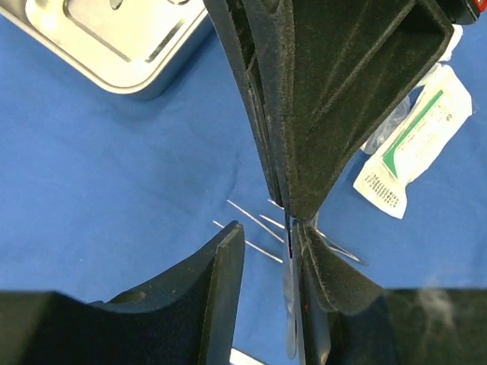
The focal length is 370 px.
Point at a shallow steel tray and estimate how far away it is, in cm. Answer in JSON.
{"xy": [86, 20], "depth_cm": 31.6}
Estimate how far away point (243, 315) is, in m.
0.297
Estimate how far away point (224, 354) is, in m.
0.096
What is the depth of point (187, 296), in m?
0.073
